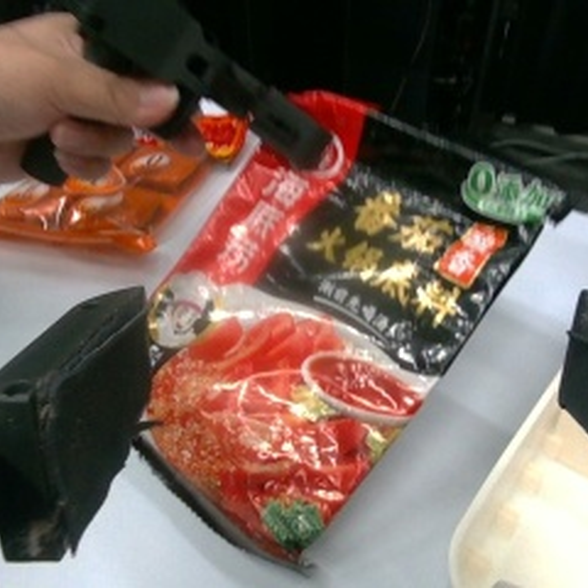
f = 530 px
> The packet at (324, 297) — real length?
I'd put the packet at (324, 297) at 19.0 cm.
> Depth to the packet at (324, 297), please.
The camera is 23.8 cm from the packet at (324, 297).
